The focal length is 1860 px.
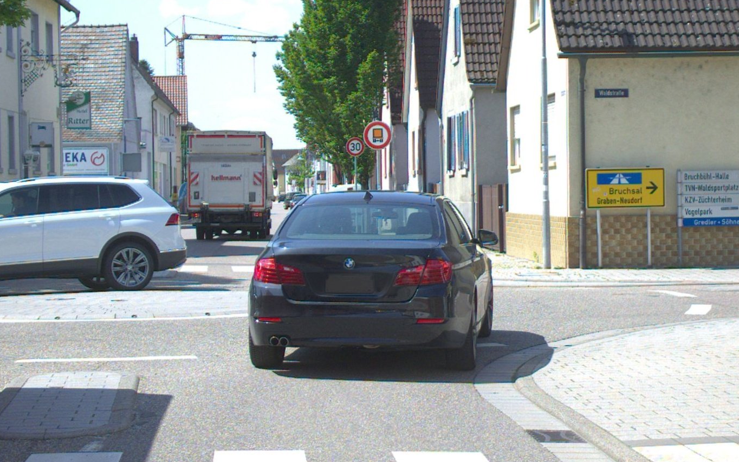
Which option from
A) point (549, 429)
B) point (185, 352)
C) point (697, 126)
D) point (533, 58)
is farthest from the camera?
point (533, 58)

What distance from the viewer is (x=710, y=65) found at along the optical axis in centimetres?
3256

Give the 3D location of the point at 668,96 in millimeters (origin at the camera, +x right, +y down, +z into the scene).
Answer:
(5244, -2336, 32524)

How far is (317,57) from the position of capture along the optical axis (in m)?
60.4

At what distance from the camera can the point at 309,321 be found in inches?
564

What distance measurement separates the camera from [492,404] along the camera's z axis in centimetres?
1328

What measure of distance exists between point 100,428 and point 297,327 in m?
2.92

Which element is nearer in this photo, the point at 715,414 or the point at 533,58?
the point at 715,414

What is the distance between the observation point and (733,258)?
32.6 meters

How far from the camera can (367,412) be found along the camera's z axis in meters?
12.6

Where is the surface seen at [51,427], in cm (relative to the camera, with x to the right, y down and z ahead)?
(-198, 121, 1156)

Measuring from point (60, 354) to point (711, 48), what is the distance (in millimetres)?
18171

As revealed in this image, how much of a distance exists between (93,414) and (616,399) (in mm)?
3617

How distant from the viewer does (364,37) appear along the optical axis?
58.8 m

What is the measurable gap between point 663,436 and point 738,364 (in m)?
4.15

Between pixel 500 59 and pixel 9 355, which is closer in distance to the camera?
pixel 9 355

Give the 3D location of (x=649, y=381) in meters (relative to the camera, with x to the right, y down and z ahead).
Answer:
(2.15, 1.14, 14.20)

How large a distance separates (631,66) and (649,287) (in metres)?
6.26

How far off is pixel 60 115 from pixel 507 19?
741 inches

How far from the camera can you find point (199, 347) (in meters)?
17.5

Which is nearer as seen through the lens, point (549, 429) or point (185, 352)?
point (549, 429)

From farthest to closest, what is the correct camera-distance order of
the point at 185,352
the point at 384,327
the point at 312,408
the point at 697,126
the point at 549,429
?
the point at 697,126, the point at 185,352, the point at 384,327, the point at 312,408, the point at 549,429

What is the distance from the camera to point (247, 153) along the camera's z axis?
5992cm
